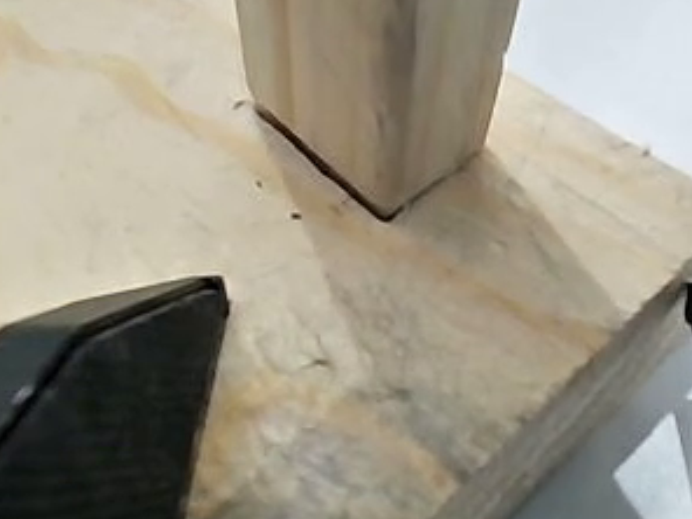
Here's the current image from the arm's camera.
the point at column 583, row 160 depth (from camera)	0.102 m
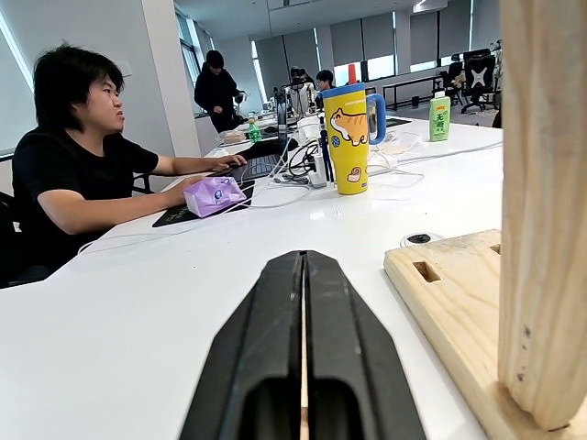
the point at column 538, row 187 depth (from camera)	0.104 m
